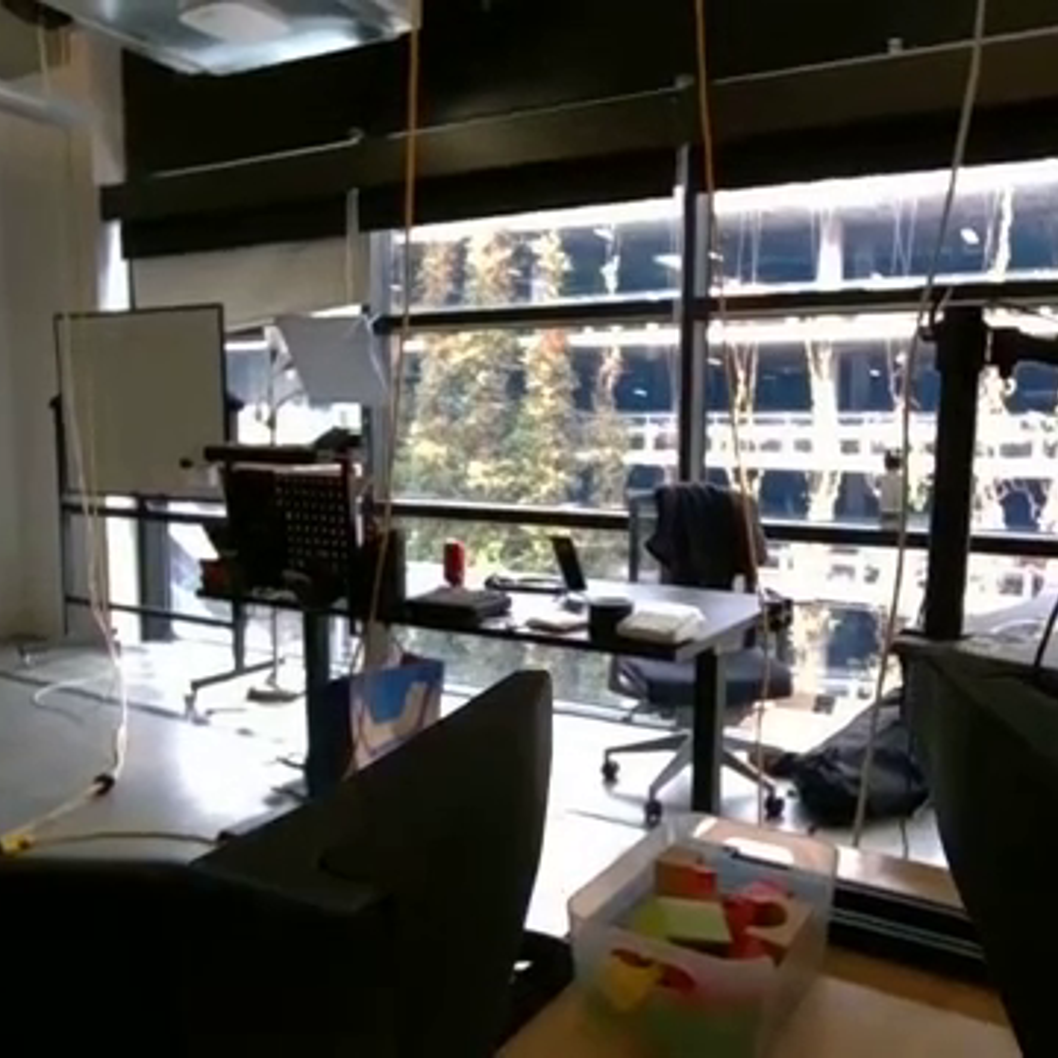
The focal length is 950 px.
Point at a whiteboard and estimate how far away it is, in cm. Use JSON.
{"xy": [136, 357], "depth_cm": 374.9}
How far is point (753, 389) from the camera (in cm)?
345.0
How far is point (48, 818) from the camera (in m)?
3.062
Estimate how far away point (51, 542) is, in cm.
503.0
